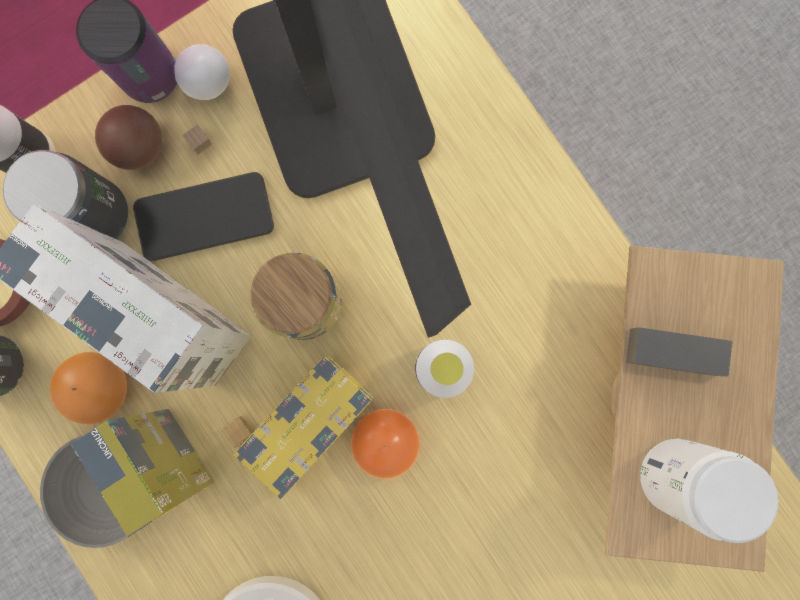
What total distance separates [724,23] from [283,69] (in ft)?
3.943

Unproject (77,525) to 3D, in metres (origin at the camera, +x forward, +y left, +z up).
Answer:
(0.816, 0.330, -0.230)

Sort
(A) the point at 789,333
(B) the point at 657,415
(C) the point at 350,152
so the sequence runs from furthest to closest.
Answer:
(A) the point at 789,333 > (C) the point at 350,152 > (B) the point at 657,415

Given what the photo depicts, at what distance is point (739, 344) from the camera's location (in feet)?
2.409

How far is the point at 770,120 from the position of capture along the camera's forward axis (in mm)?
1668

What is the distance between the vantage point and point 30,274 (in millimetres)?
644

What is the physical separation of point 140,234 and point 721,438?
24.18 inches

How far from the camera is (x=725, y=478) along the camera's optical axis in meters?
0.592

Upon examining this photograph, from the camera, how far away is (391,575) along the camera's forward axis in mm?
829

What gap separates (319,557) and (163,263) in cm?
35.2

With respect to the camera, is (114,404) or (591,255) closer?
(114,404)

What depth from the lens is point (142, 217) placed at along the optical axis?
0.852 m

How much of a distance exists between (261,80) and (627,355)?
18.79 inches

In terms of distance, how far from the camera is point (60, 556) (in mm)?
1599

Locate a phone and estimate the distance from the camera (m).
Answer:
(203, 216), 0.852 m

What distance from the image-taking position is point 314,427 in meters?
0.766

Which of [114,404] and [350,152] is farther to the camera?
[350,152]

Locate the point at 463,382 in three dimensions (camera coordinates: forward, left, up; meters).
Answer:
(0.755, -0.060, -0.078)

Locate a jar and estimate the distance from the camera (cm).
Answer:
[295,296], 75.0 cm
